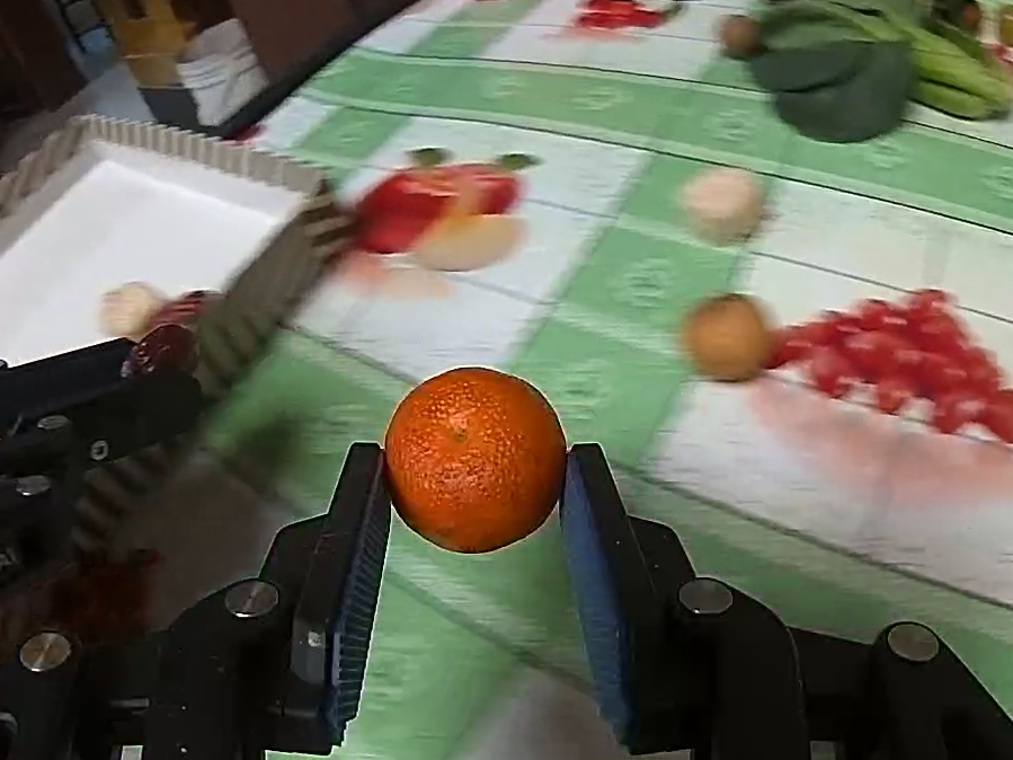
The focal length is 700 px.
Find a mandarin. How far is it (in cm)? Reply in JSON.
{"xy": [471, 448], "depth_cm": 11.1}
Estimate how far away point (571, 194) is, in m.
0.28
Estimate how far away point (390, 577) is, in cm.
18.6
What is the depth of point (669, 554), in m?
0.09
